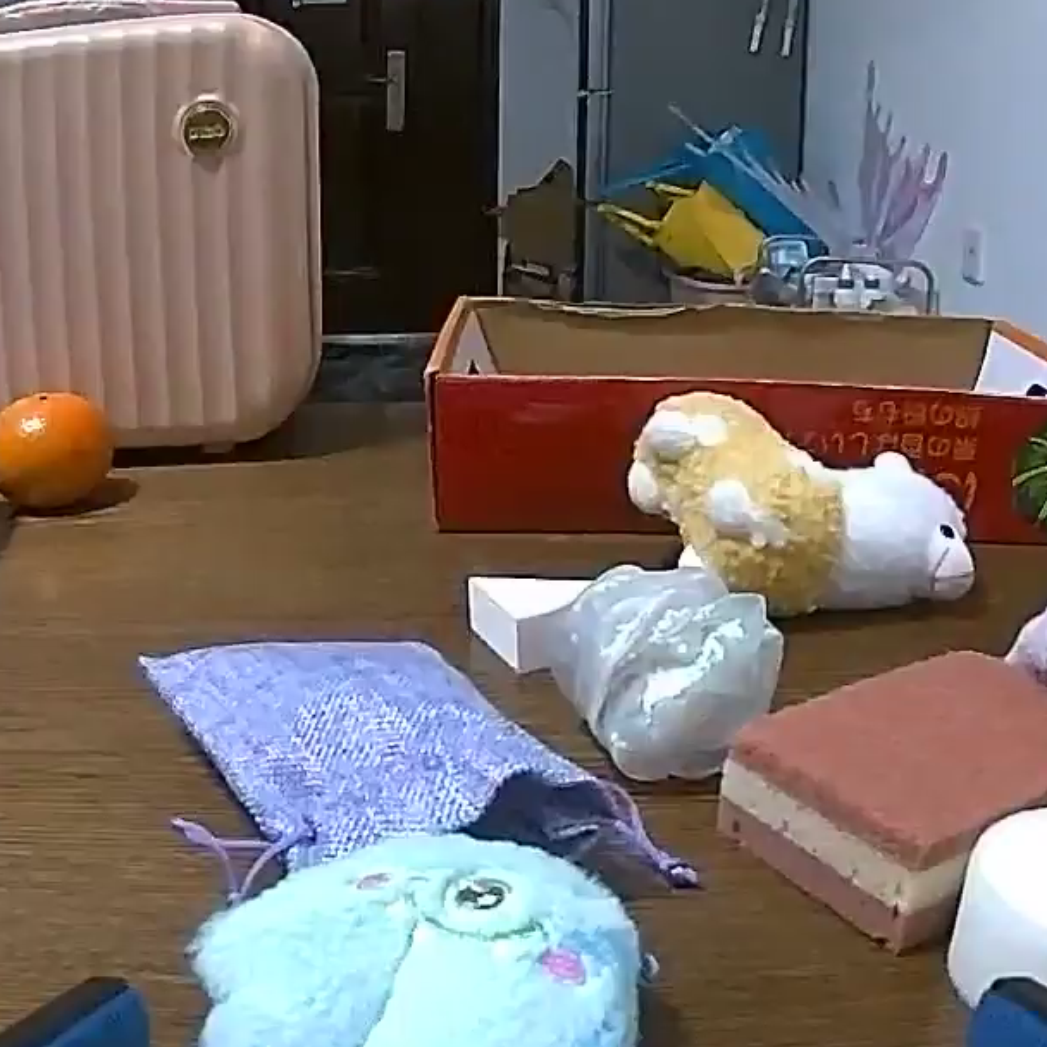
Input: Which side should I shove the purple cloth pouch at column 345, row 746 from, right or left, so it slides out of the frame across the more distant side edge?
Output: left
Input: Is the purple cloth pouch's pixel x-coordinate greater than half the image width?
Output: no
